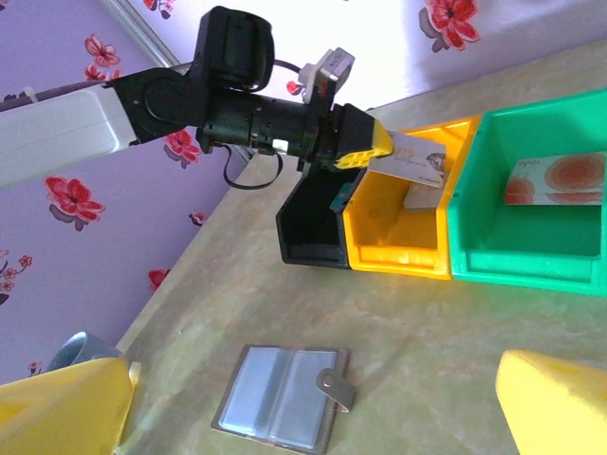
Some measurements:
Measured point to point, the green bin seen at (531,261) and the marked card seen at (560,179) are 4.7 inches apart.
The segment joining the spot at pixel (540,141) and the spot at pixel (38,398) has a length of 17.3 inches.
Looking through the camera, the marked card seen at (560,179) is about 14.1 inches away.
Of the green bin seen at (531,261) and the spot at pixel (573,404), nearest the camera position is the spot at pixel (573,404).
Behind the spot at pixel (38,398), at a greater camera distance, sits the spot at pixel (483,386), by 8.8 inches.
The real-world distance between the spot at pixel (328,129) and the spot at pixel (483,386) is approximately 10.8 inches.
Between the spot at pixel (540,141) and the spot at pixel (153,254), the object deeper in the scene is the spot at pixel (153,254).
